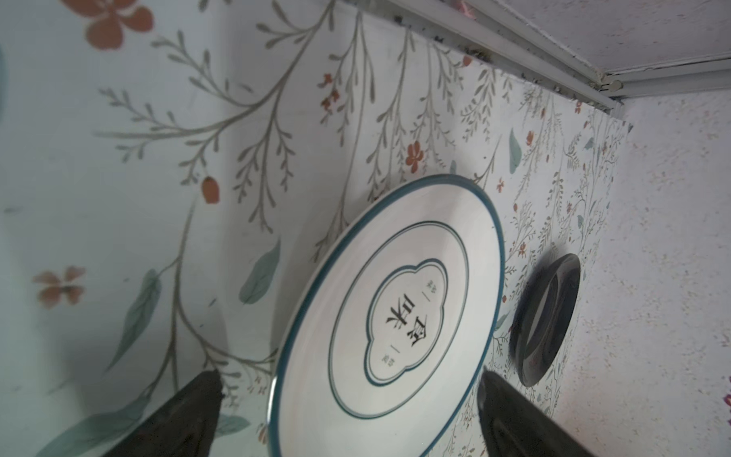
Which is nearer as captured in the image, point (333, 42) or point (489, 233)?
point (333, 42)

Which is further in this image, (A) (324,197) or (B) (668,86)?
(B) (668,86)

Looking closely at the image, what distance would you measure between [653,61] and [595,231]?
0.718 feet

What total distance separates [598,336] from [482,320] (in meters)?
0.460

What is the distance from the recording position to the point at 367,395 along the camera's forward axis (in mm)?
160

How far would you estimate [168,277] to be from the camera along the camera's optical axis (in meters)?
0.084

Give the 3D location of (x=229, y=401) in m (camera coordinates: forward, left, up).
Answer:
(0.107, 0.056, -0.066)

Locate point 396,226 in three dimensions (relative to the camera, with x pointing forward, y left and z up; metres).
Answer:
(0.144, -0.015, 0.001)

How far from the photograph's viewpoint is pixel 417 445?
210 mm

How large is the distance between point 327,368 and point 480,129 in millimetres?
164

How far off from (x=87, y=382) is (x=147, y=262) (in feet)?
0.124

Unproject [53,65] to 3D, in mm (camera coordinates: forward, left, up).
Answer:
(61, 75, 37)

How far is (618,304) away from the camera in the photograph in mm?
497

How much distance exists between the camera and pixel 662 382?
47.0cm

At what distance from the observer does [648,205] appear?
455mm

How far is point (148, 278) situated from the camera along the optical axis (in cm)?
8.1

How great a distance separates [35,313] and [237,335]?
0.184 feet

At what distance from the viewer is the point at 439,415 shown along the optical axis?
22.1 centimetres

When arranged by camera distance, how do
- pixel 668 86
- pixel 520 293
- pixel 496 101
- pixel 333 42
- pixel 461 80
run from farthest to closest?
pixel 668 86
pixel 520 293
pixel 496 101
pixel 461 80
pixel 333 42

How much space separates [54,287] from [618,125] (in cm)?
54.2

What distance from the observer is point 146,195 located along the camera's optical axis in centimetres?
7.7

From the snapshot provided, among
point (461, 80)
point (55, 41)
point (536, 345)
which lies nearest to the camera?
point (55, 41)

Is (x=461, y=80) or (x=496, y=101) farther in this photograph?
(x=496, y=101)
